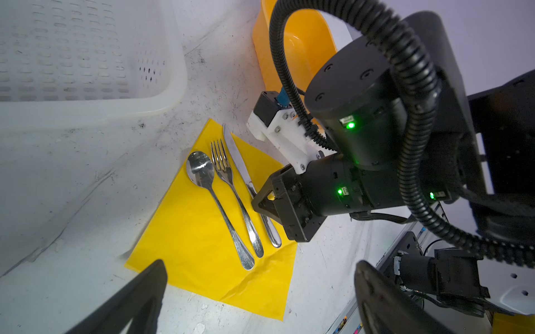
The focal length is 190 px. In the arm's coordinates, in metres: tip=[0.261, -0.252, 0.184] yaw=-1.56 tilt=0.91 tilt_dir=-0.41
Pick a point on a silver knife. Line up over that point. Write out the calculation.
Silver knife: at (274, 235)
Where the gripper would land: (199, 252)
Offset right in the picture ≈ 0.105 m
Offset up in the picture ≈ 0.017 m
Picture right, in the arm's axes = (cos(yaw), sin(yaw)) = (cos(-1.56), sin(-1.56)) = (0.011, -1.000)
Picture up, in the arm's axes = (-sin(yaw), cos(yaw)) = (1.000, 0.011)
Move = offset right × picture right + offset up × picture up = 0.105 × (0.011, -1.000) + 0.017 × (1.000, 0.011) = (0.018, -0.105) m
Goal = tip + move = (0.261, -0.252) + (0.018, -0.105) = (0.279, -0.357) m
Length of the move = √(0.018² + (-0.105)²) = 0.107 m
Already lined up (within 0.02 m)? 0.107 ≥ 0.02, so no
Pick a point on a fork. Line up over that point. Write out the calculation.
Fork: at (220, 159)
Where the gripper would land: (199, 252)
Offset right in the picture ≈ 0.016 m
Offset up in the picture ≈ 0.115 m
Picture right, in the arm's axes = (cos(yaw), sin(yaw)) = (cos(-1.56), sin(-1.56)) = (0.011, -1.000)
Picture up, in the arm's axes = (-sin(yaw), cos(yaw)) = (1.000, 0.011)
Move = offset right × picture right + offset up × picture up = 0.016 × (0.011, -1.000) + 0.115 × (1.000, 0.011) = (0.115, -0.015) m
Goal = tip + move = (0.261, -0.252) + (0.115, -0.015) = (0.376, -0.267) m
Length of the move = √(0.115² + (-0.015)²) = 0.116 m
Already lined up (within 0.02 m)? 0.116 ≥ 0.02, so no
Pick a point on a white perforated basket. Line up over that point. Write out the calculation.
White perforated basket: at (92, 57)
Where the gripper would land: (199, 252)
Offset right in the picture ≈ -0.146 m
Offset up in the picture ≈ 0.205 m
Picture right, in the arm's axes = (cos(yaw), sin(yaw)) = (cos(-1.56), sin(-1.56)) = (0.011, -1.000)
Picture up, in the arm's axes = (-sin(yaw), cos(yaw)) = (1.000, 0.011)
Move = offset right × picture right + offset up × picture up = -0.146 × (0.011, -1.000) + 0.205 × (1.000, 0.011) = (0.203, 0.148) m
Goal = tip + move = (0.261, -0.252) + (0.203, 0.148) = (0.464, -0.104) m
Length of the move = √(0.203² + 0.148²) = 0.251 m
Already lined up (within 0.02 m)? 0.251 ≥ 0.02, so no
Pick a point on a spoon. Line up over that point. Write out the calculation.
Spoon: at (199, 166)
Where the gripper would land: (199, 252)
Offset right in the picture ≈ -0.013 m
Offset up in the picture ≈ 0.097 m
Picture right, in the arm's axes = (cos(yaw), sin(yaw)) = (cos(-1.56), sin(-1.56)) = (0.011, -1.000)
Picture up, in the arm's axes = (-sin(yaw), cos(yaw)) = (1.000, 0.011)
Move = offset right × picture right + offset up × picture up = -0.013 × (0.011, -1.000) + 0.097 × (1.000, 0.011) = (0.097, 0.014) m
Goal = tip + move = (0.261, -0.252) + (0.097, 0.014) = (0.358, -0.238) m
Length of the move = √(0.097² + 0.014²) = 0.098 m
Already lined up (within 0.02 m)? 0.098 ≥ 0.02, so no
